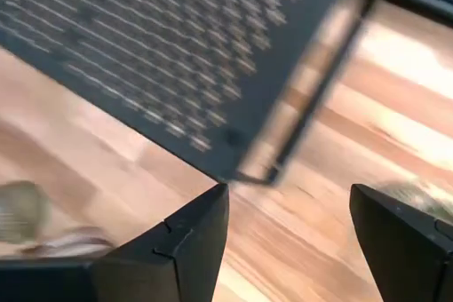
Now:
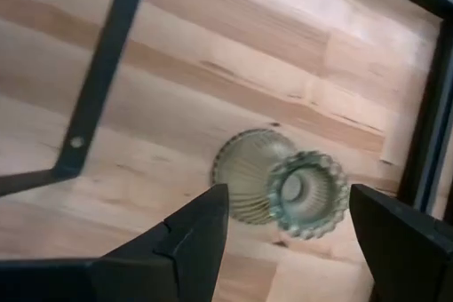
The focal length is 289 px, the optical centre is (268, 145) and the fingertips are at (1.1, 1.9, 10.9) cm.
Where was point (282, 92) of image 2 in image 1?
[431, 157]
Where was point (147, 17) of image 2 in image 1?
[339, 92]
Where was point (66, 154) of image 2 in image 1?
[270, 172]
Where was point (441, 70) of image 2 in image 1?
out of view
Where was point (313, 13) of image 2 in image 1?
out of view
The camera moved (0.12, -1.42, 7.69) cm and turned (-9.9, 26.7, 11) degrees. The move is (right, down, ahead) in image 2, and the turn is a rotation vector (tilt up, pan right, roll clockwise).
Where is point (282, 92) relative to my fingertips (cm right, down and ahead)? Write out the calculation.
Match in image 1: (431, 157)
Lens distortion: small
Corrected for the turn = (431, 157) rotated by (9.9, -26.7, -11) degrees = (278, 92)
Shift in x = 278 - 282 = -4 px, too small to triangulate
Depth by eye: about 21.7 cm
Right of the camera = (x - centre x) * depth / focal length = (282 - 268) * 21.7 / 289 = 1.1 cm
Down from the camera = (y - centre y) * depth / focal length = (92 - 145) * 21.7 / 289 = -4.0 cm
From the fingertips = (right, down, depth) - fingertips = (1.1, -4.0, 21.7) - (1.1, 1.9, 10.9) = (0.0, -5.9, 10.8) cm
Is that point where the fingertips would close? no
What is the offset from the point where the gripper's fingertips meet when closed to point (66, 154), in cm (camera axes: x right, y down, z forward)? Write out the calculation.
Match in image 1: (270, 172)
Lens distortion: small
Corrected for the turn = (270, 172) rotated by (9.9, -26.7, -11) degrees = (127, 135)
Shift in x = 127 - 66 = 61 px
Pixels from centre = 127 - 268 = -141 px
Depth = (focal length * move right - pixels from centre * move ahead) / shift = (289 * 0.12 - (-141) * 7.69) / 61 = (34.68 - (-1084.29)) / 61 = 1118.97 / 61 = 18.3 cm
Right of the camera: about -13.0 cm
Down from the camera: about 0.5 cm
From the fingertips = (right, down, depth) - fingertips = (-13.0, 0.5, 18.3) - (1.1, 1.9, 10.9) = (-14.1, -1.4, 7.4) cm
Is that point where the fingertips would close? no
